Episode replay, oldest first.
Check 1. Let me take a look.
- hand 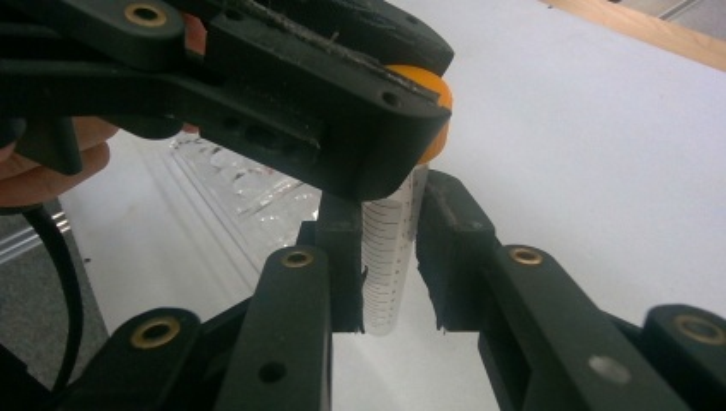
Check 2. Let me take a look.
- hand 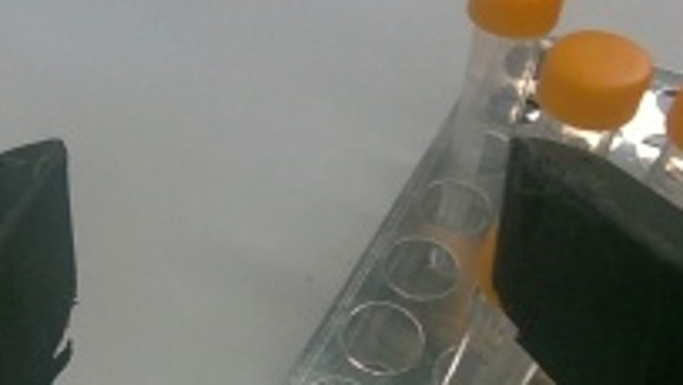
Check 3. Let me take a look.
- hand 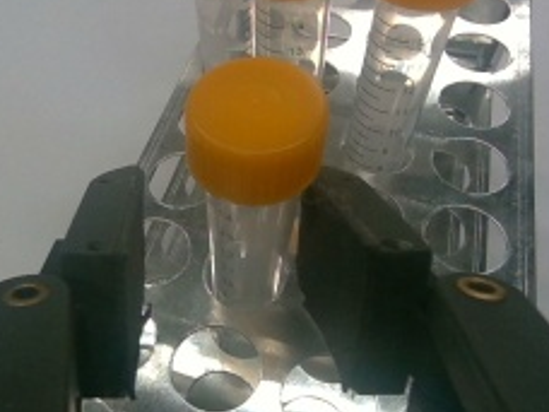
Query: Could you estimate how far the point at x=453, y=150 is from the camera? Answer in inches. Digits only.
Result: 5.8
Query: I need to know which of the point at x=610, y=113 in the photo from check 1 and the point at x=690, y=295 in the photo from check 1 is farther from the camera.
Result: point at x=610, y=113 in the photo from check 1
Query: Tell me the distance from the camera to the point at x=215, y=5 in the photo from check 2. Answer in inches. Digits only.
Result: 14.9
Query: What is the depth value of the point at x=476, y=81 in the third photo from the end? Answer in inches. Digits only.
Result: 13.0
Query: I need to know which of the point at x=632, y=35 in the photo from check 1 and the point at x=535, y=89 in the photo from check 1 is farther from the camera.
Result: point at x=632, y=35 in the photo from check 1
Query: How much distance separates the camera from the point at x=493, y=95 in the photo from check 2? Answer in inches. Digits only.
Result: 7.7
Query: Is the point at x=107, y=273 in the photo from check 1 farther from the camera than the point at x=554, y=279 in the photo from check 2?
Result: Yes
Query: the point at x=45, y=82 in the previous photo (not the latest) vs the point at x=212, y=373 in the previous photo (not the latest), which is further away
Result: point at x=45, y=82 in the previous photo (not the latest)
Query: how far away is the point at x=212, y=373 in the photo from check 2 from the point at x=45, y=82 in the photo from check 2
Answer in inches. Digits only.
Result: 6.9
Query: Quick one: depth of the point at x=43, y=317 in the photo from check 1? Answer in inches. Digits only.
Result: 36.2
